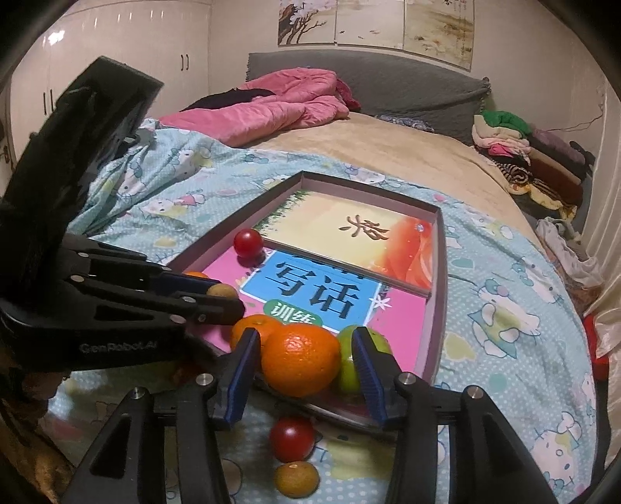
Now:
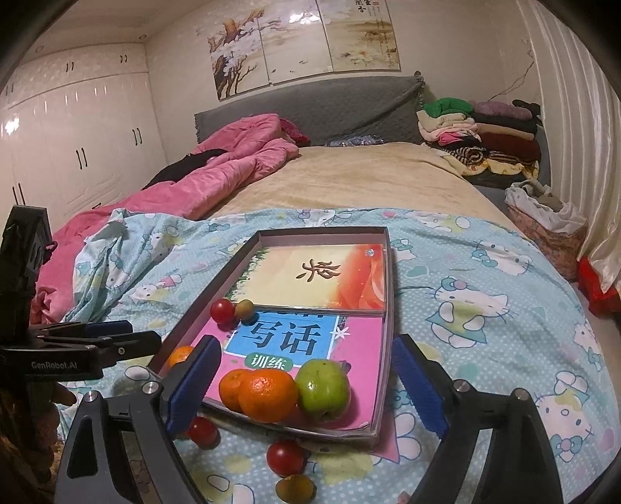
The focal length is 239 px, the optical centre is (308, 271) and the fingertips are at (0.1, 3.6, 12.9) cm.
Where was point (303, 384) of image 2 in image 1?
[345, 356]
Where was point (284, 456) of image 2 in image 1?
[293, 436]
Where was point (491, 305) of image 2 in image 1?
[527, 322]
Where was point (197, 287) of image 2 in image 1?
[221, 211]
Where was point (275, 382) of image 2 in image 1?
[320, 348]
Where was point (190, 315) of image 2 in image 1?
[207, 240]
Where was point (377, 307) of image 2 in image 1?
[424, 286]
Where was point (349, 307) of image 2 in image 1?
[395, 276]
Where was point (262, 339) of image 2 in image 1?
[289, 287]
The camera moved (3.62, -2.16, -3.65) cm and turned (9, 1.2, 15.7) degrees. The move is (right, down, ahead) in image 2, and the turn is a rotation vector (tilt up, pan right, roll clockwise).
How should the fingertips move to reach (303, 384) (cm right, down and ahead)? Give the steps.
Match in image 1: (345, 356)
Lens distortion: small
With the camera's turn undone = (345, 356) rotated by (-9, -1.2, -15.7) degrees = (371, 386)
Parallax in x = 371 - 303 = 68 px
Pixels from centre = 371 - 308 = 63 px
Depth = (focal length * move right - pixels from centre * move ahead) / parallax = (239 * 3.62 - 63 * (-3.65)) / 68 = (865.18 - (-229.95)) / 68 = 1095.13 / 68 = 16.1 cm
Right of the camera: about -0.3 cm
Down from the camera: about 8.2 cm
Offset = (right, down, depth) - fingertips = (-0.3, 8.2, 16.1) - (0.1, 3.6, 12.9) = (-0.4, 4.6, 3.2) cm
Between the fingers? no
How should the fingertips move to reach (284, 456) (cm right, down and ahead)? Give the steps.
Match in image 1: (293, 436)
Lens distortion: too large to triangulate
Depth: about 13.6 cm
Right of the camera: about -1.8 cm
Down from the camera: about 13.6 cm
Offset = (right, down, depth) - fingertips = (-1.8, 13.6, 13.6) - (0.1, 3.6, 12.9) = (-1.9, 10.0, 0.7) cm
Between the fingers? no
